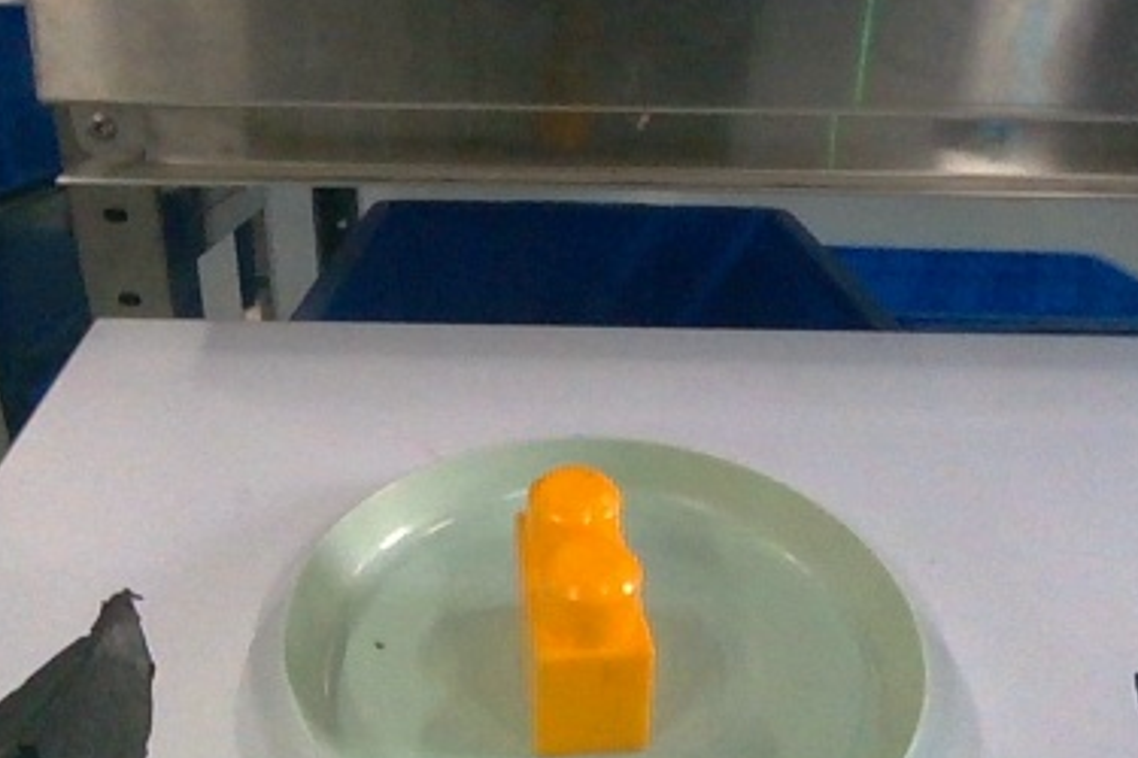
If you measured both the green plate at [787, 635] and the orange-yellow block at [590, 644], which would turn out narrower?
(A) the green plate (B) the orange-yellow block
B
left or right: which way does the green plate at [787, 635] go to reach the orange-yellow block at [590, 644]?
(A) left (B) right
A
